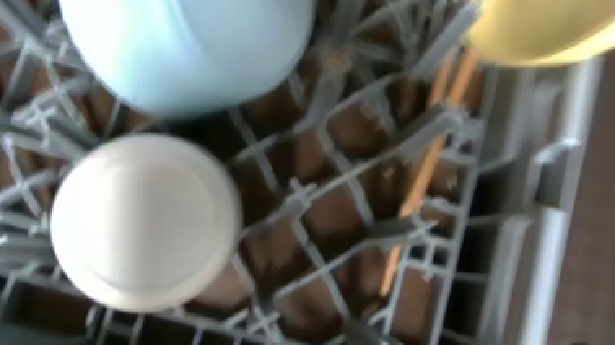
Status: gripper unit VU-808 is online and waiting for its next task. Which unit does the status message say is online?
VU-808
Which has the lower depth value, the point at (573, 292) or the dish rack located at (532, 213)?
the dish rack located at (532, 213)
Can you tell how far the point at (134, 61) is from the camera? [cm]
21.1cm
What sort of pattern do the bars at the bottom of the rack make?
They cross each other to form an open grid.
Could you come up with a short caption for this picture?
A blurry close-up of a few pieces of dishware resting in a grey rack.
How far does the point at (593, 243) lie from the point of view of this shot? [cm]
31.9cm
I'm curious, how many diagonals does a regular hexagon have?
A regular hexagon has nine diagonals.
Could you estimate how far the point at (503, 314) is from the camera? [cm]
23.0cm
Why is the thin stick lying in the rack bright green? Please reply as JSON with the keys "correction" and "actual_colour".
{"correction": "The thin stick isn't green.", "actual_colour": "orange-brown"}
